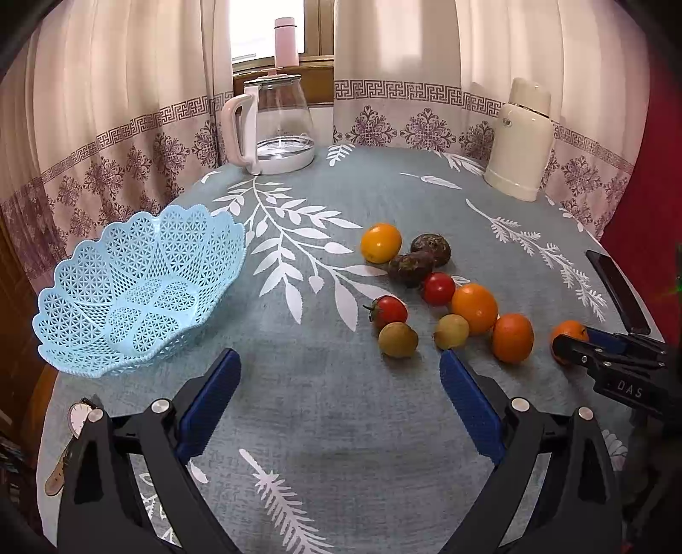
Please give distance of the cream flask at (518, 141) from the blue lattice basket at (140, 290). Answer in millimeters.

About 616 mm, straight-line.

Please tell me the depth of the surface at (286, 85) as seen from the camera. Answer in millimeters.

Depth: 366 mm.

What is the Euclidean distance between the surface at (388, 469) and the surface at (524, 386)? Answer in millimeters.

That's roughly 118 mm.

Report the depth value at the blue lattice basket at (140, 290). Answer in millimeters.

Depth: 213 mm.

The surface at (388, 469) closer than the cream flask at (518, 141)?

Yes

